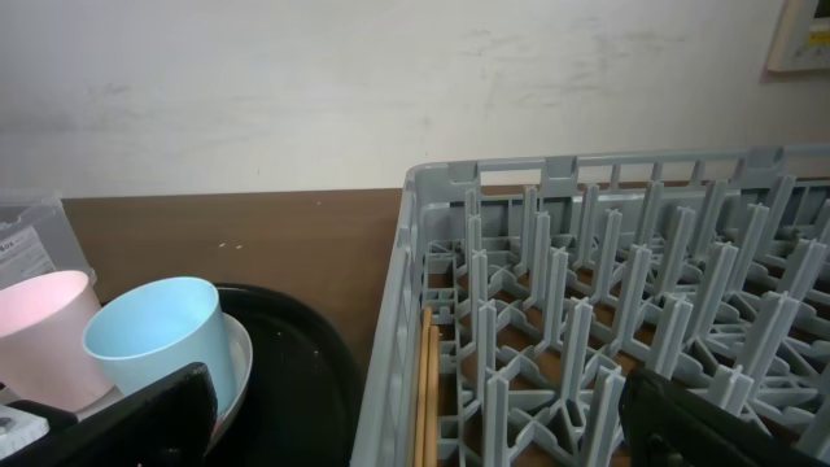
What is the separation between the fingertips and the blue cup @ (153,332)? I'd put it at 25.8cm.
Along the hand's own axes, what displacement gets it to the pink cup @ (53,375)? Go 23.6cm left, 12.8cm down and 13.7cm forward.
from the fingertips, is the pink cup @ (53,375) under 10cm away no
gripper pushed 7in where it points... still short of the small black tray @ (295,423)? no
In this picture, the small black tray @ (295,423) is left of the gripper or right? Left, no doubt.
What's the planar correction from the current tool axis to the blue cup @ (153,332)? The gripper should go 17.5cm left and 10.8cm down.
